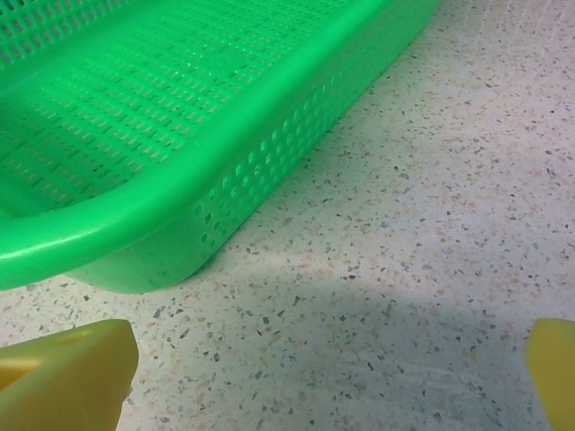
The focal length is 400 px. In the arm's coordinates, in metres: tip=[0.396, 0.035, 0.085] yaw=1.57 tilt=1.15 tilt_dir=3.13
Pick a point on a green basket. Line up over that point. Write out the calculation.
Green basket: at (171, 77)
Where the gripper would land: (324, 407)
Offset right in the picture ≈ -0.103 m
Offset up in the picture ≈ 0.198 m
Picture right, in the arm's axes = (cos(yaw), sin(yaw)) = (cos(1.57), sin(1.57)) = (0.001, 1.000)
Picture up, in the arm's axes = (-sin(yaw), cos(yaw)) = (-1.000, 0.001)
Move = offset right × picture right + offset up × picture up = -0.103 × (0.001, 1.000) + 0.198 × (-1.000, 0.001) = (-0.198, -0.103) m
Goal = tip + move = (0.396, 0.035) + (-0.198, -0.103) = (0.198, -0.068) m
Distance to move = √((-0.198)² + (-0.103)²) = 0.223 m
Lined up to begin with (within 0.02 m)? 0.223 ≥ 0.02, so no
